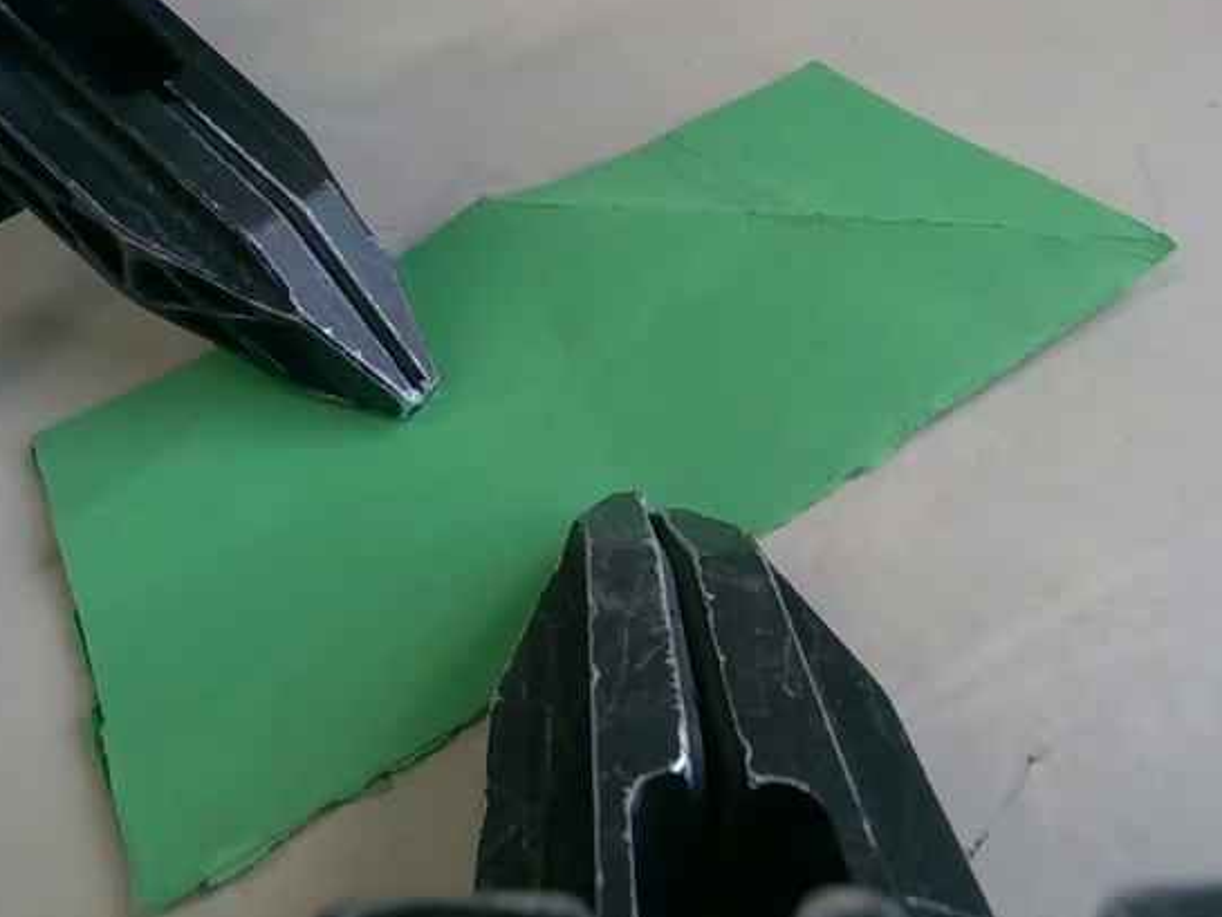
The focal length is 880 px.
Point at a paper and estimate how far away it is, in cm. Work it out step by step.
Location: (711, 323)
Endpoints: (95, 682), (948, 135)
Size in the image = √((948 − 95)² + (682 − 135)²) = 1013 px
Physical size ≈ 15.2 cm
Depth = focal length × physical size ÷ size in the image = 880 × 15.2 ÷ 1013 = 13.2 cm
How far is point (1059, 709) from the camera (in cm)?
9.3
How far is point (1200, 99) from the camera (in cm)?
15.4
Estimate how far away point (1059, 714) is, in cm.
9.3
